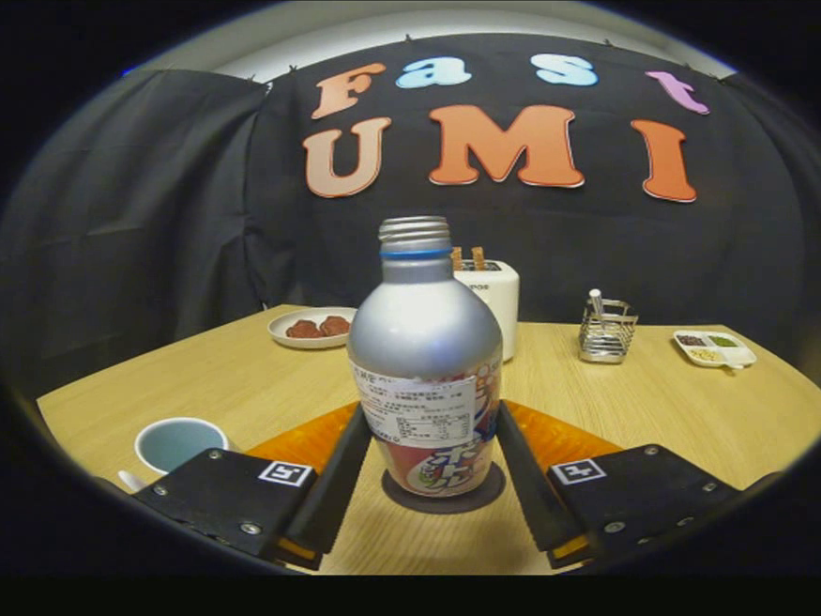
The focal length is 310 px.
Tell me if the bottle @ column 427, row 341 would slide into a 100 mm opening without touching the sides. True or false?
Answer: True
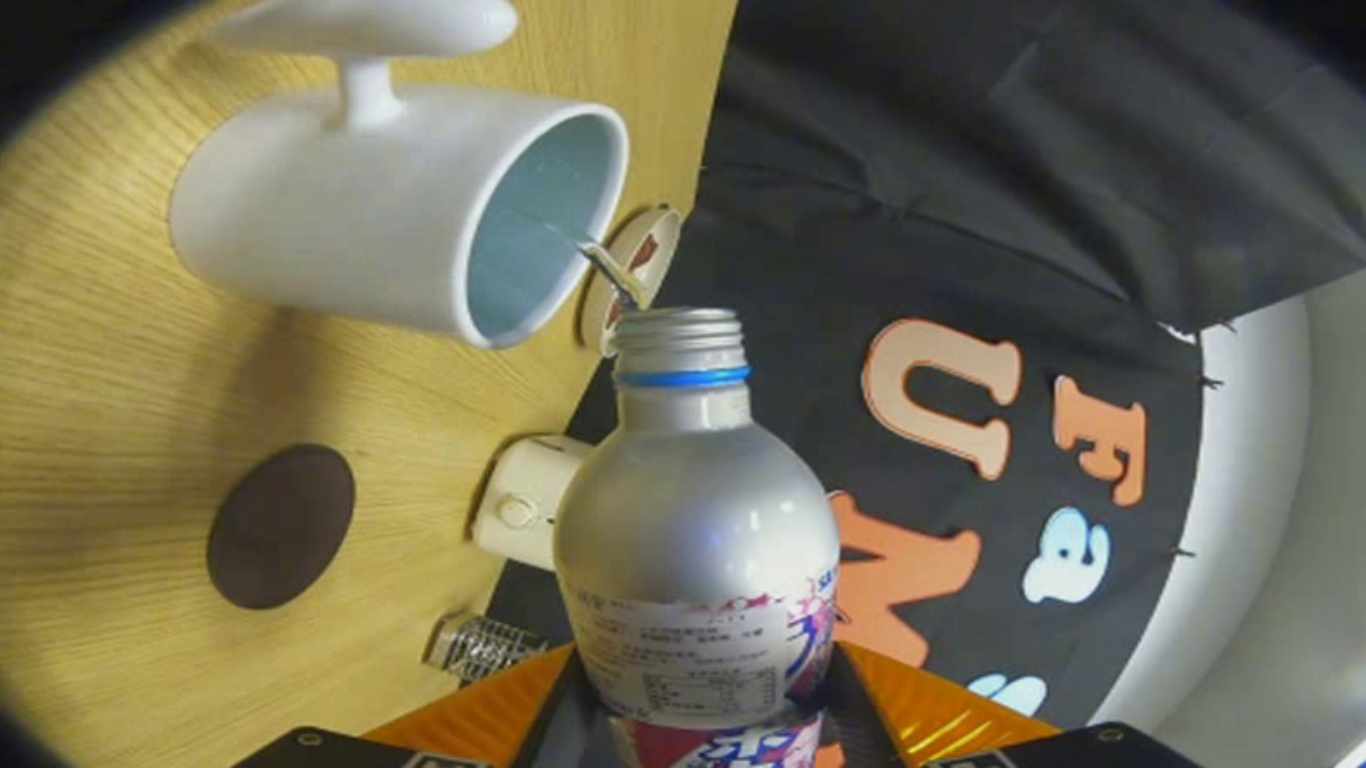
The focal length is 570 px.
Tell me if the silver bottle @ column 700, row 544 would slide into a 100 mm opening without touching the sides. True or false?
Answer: True
